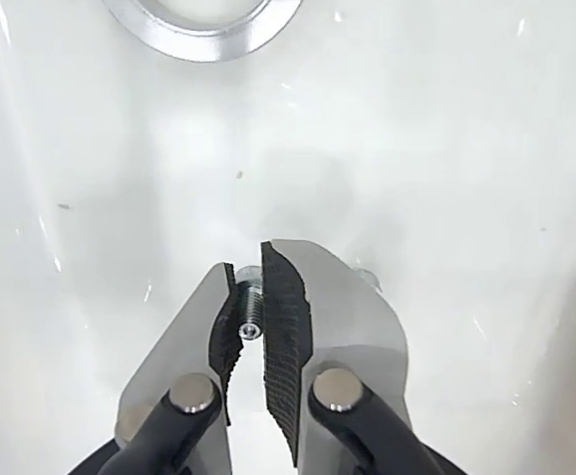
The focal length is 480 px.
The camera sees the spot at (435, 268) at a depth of 6.1 in.
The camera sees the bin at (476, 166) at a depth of 5.4 in.
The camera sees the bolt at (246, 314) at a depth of 4.8 in.
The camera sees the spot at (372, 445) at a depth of 2.9 in.
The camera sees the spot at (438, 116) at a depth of 5.2 in.
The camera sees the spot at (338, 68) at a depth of 4.9 in.
